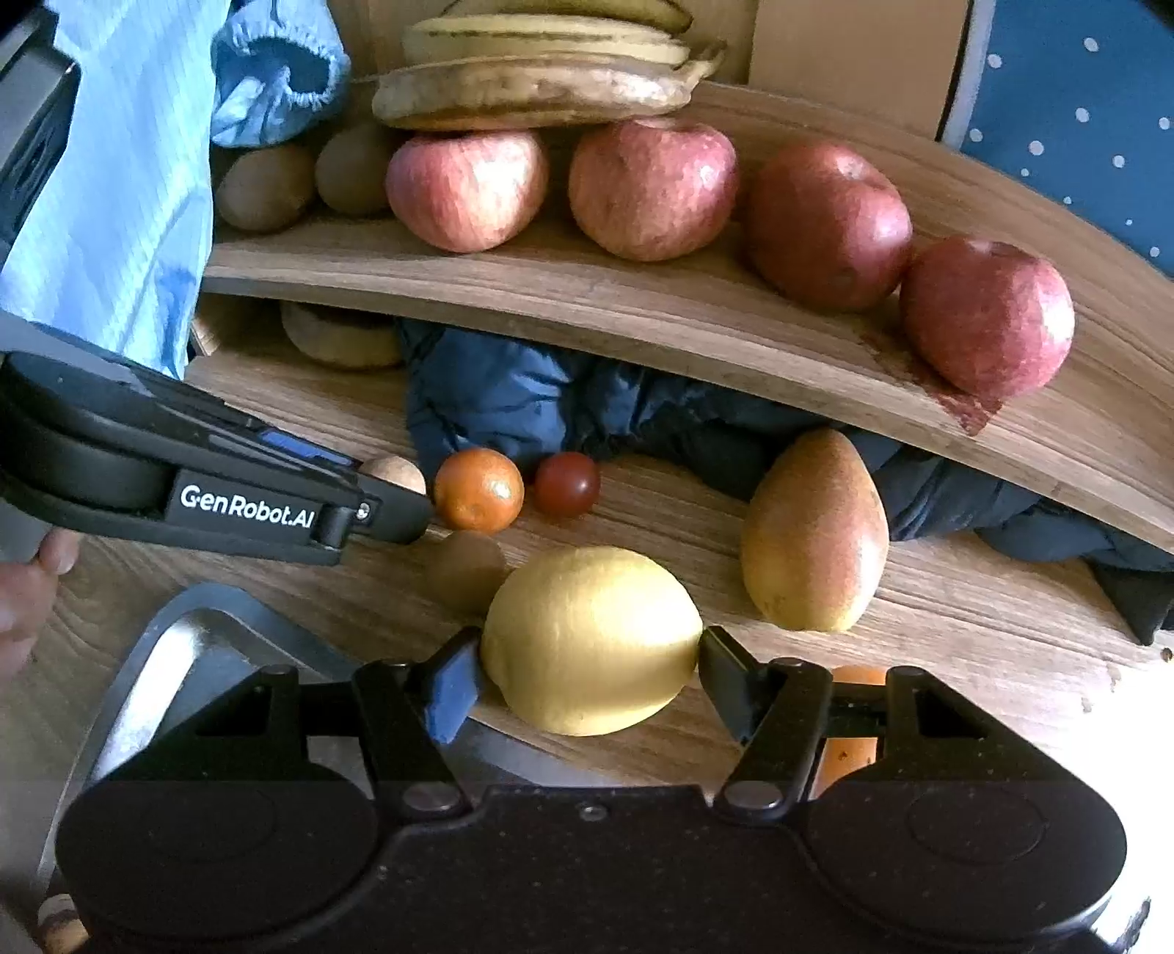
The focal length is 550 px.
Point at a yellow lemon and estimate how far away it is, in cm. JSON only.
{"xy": [591, 635], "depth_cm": 12.3}
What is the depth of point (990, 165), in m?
0.164
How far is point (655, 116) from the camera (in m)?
0.172
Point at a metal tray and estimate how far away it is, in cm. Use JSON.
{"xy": [183, 646], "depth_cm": 16.9}
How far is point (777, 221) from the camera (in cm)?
17.2
